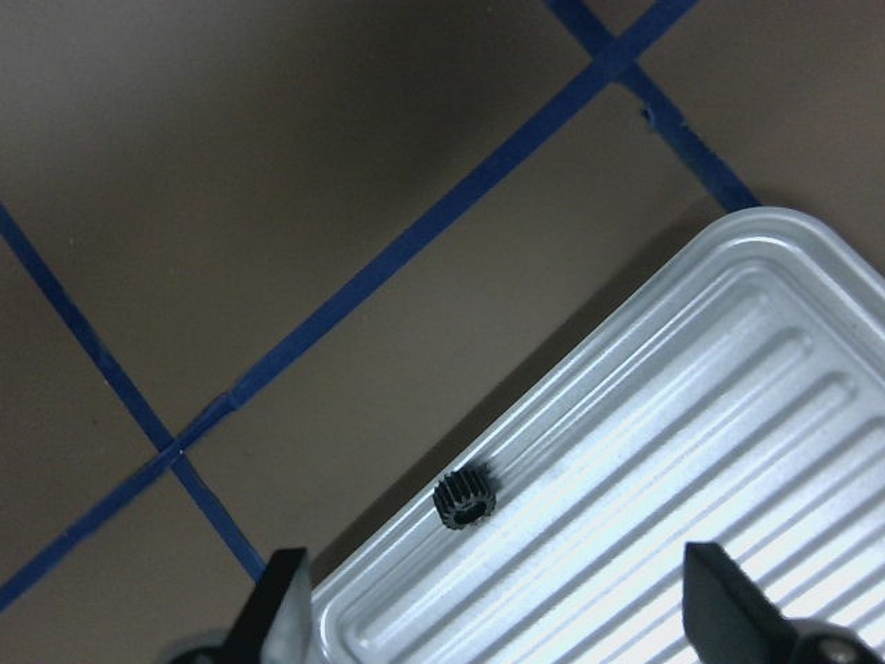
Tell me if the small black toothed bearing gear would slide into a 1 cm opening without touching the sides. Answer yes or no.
No.
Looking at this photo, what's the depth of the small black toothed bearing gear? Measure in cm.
23.1
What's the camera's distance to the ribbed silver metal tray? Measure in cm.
22.5
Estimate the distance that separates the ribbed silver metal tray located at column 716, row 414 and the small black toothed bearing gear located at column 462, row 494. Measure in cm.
9.4
